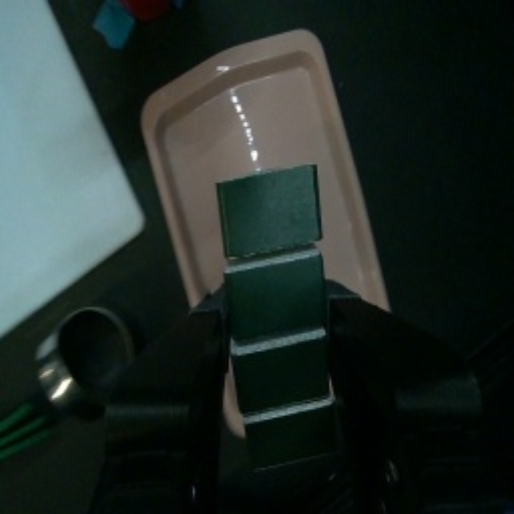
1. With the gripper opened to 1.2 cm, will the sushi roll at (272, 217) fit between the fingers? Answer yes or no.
no
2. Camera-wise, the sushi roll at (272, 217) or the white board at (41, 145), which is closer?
sushi roll
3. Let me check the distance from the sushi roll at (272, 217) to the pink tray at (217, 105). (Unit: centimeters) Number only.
17.7
